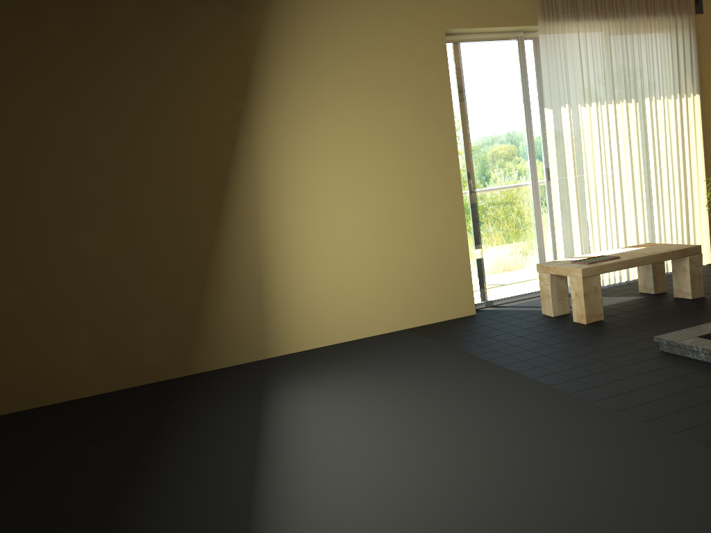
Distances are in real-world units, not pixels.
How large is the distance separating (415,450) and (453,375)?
100 cm

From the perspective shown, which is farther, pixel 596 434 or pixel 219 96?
pixel 219 96

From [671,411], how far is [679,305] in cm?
213

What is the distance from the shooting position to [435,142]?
4907 millimetres

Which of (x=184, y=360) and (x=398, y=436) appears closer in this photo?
(x=398, y=436)

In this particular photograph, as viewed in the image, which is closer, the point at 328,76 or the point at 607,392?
the point at 607,392

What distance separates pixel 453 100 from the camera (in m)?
5.13

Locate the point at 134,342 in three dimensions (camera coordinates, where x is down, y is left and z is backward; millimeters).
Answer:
(585, 1516, -4221)

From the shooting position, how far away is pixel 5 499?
2.69 m

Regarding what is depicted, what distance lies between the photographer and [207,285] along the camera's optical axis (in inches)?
172

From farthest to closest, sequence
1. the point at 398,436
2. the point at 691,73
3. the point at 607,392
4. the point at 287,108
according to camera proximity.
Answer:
the point at 691,73 > the point at 287,108 > the point at 607,392 > the point at 398,436

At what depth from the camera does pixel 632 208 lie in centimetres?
558

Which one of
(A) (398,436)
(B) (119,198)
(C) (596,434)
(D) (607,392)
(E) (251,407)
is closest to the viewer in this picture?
(C) (596,434)

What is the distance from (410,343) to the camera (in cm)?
443

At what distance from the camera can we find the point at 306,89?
178 inches

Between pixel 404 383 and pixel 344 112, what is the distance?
2149 mm

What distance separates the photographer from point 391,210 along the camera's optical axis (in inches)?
189

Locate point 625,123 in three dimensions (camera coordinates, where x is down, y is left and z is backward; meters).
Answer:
(-1.20, -2.41, -5.50)

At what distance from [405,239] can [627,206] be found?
217 cm

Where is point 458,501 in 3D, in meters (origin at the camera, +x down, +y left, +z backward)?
(0.87, -0.36, -2.18)

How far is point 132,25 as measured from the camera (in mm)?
4109

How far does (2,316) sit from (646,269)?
476cm

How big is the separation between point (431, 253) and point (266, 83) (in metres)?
1.83
